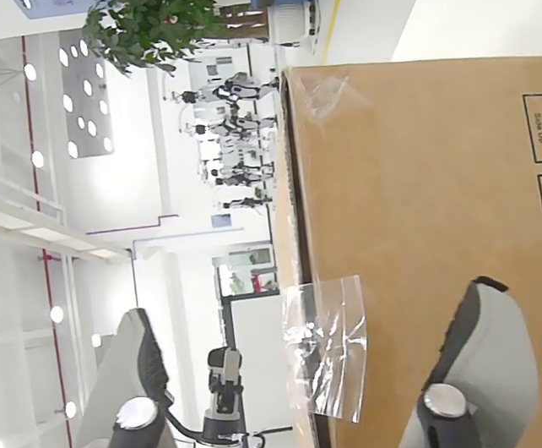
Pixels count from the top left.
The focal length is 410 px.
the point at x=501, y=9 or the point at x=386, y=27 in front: the point at x=501, y=9
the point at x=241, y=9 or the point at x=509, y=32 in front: the point at x=509, y=32
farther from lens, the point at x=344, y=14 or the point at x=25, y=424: the point at x=25, y=424
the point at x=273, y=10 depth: 372 centimetres
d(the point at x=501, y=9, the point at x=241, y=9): 387 centimetres
